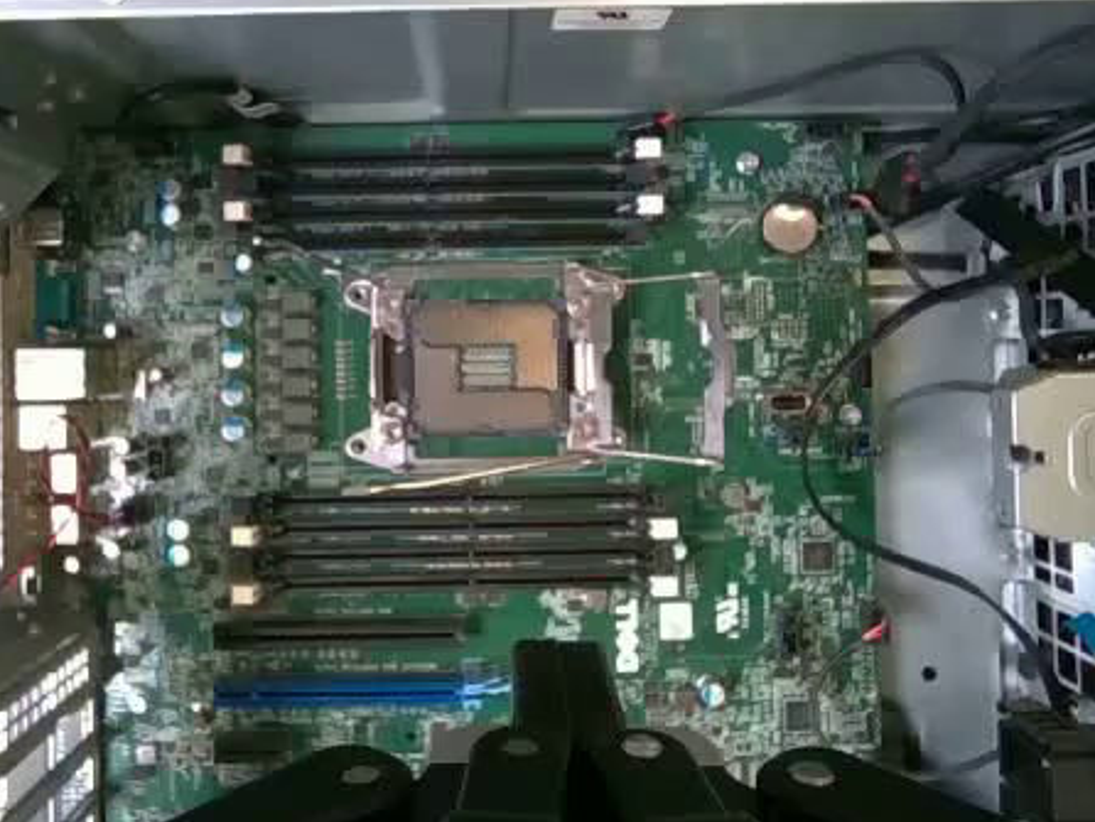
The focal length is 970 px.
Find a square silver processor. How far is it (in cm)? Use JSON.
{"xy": [465, 366], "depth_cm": 35.7}
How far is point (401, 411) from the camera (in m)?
0.36
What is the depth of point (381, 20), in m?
0.25
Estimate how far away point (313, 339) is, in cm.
35.7
